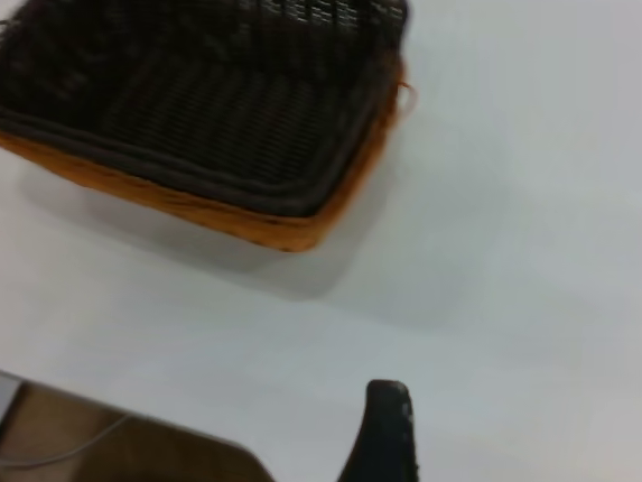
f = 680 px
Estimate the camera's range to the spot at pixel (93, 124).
Approximately 63.3 centimeters.
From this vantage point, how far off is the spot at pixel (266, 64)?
Approximately 63.2 centimeters.
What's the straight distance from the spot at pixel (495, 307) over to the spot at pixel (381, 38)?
Approximately 22.7 centimeters.
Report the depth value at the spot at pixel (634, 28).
Approximately 69.7 centimeters.
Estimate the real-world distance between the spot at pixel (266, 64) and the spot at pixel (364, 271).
Approximately 21.8 centimeters.
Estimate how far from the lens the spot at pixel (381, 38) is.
Approximately 50.3 centimeters.
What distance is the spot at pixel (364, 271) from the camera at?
Approximately 56.7 centimeters.
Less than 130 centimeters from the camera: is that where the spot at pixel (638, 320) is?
Yep.
